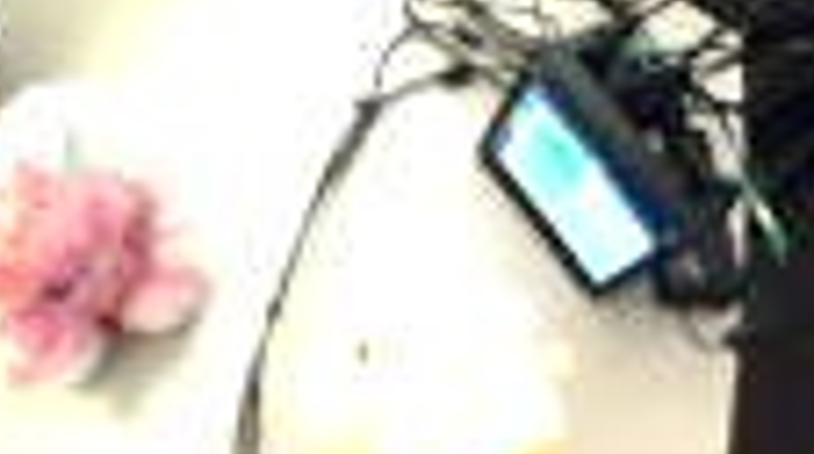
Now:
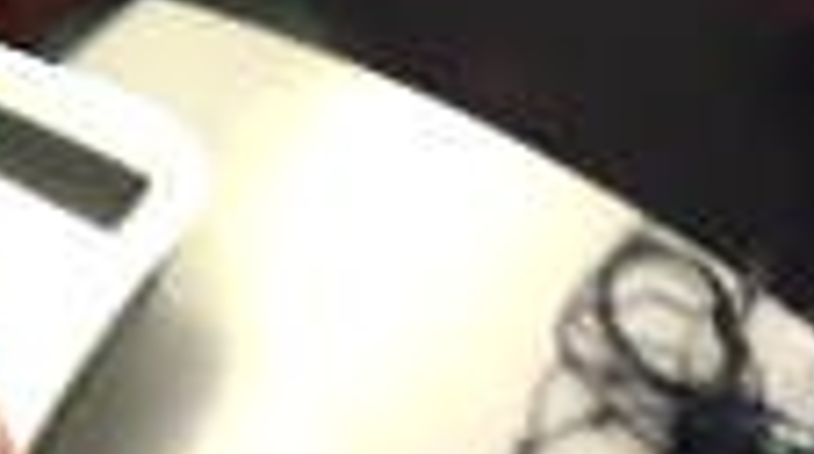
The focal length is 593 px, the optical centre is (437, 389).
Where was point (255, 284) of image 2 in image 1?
[103, 14]
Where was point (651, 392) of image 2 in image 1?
[512, 49]
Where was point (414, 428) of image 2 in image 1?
[248, 96]
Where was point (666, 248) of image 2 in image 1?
out of view
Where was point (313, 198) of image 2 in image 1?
out of view
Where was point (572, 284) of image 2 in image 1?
out of view
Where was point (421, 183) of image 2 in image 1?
out of view
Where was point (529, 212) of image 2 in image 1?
out of view
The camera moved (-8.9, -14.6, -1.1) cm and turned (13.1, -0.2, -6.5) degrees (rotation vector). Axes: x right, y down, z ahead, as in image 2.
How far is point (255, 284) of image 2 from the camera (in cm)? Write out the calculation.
In image 1: (103, 14)
Lens distortion: too large to triangulate
Depth by eye ≈ 40.2 cm
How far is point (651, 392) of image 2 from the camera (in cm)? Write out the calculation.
In image 1: (512, 49)
Lens distortion: too large to triangulate
Depth by eye ≈ 43.7 cm
